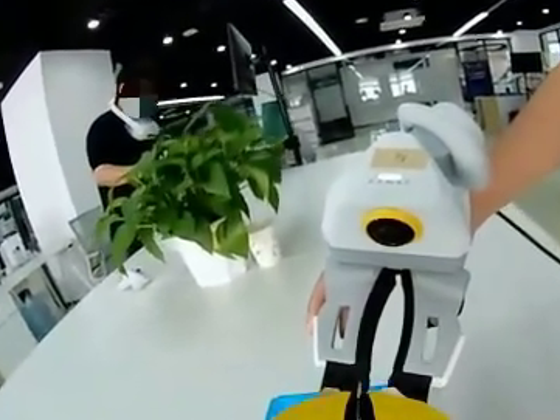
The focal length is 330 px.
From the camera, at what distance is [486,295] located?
1.136ft

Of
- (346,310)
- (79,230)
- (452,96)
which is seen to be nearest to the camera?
(346,310)

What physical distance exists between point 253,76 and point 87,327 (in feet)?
5.320

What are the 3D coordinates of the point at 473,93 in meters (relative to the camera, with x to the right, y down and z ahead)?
(3.206, -2.133, 4.695)

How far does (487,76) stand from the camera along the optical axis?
14.844 ft

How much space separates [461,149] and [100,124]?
58.83 inches

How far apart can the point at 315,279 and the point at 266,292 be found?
0.090 meters

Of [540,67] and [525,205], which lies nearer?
[525,205]

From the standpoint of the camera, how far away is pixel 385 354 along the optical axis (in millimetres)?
324

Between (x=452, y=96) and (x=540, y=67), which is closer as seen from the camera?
(x=540, y=67)

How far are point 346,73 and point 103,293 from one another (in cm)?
538.5

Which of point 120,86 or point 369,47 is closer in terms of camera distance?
point 120,86

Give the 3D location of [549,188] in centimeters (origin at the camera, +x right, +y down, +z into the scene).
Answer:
(238.9, -27.0, 221.3)

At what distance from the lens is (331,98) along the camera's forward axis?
5.447 m

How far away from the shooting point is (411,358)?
0.146 meters

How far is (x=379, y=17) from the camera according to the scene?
14.860ft

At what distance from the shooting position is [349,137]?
5.496 m

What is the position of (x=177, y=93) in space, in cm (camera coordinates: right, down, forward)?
(-182.8, -198.6, 521.4)

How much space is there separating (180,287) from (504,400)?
0.651 m

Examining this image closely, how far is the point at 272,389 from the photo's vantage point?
329 millimetres

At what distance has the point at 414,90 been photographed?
501.1 cm

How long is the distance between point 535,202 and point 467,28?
4118 millimetres

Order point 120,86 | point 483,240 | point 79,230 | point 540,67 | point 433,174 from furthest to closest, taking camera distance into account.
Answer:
point 540,67, point 79,230, point 120,86, point 483,240, point 433,174
